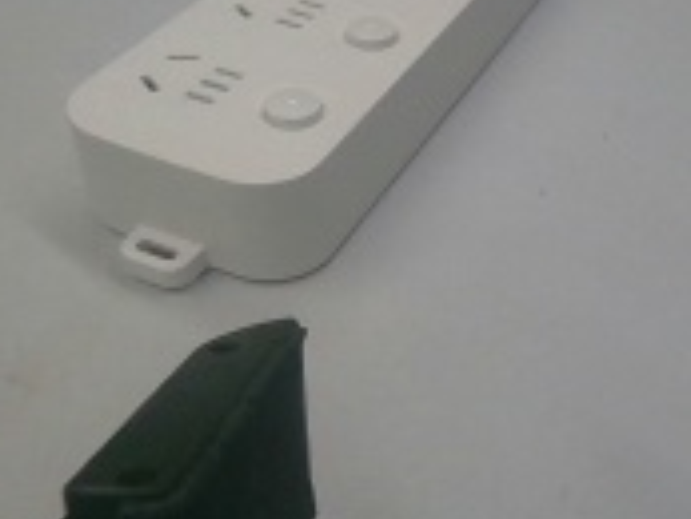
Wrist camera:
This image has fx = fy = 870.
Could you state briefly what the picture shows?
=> The picture shows part of a white power strip on a pale surface, with a dark green angular object in the foreground.
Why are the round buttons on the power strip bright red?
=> They are white, not red.
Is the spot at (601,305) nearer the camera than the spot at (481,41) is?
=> Yes.
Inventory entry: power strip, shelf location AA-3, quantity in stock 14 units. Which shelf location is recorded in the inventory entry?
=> The recorded shelf location is AA-3.
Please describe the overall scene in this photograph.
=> A white power strip with rounded corners, slotted sockets and round buttons lies on a plain, pale grey surface, extending out of view at the top. A dark green, angular object, which may be part of the gripper, rises from the bottom edge on the left. The rest of the surface is largely bare.
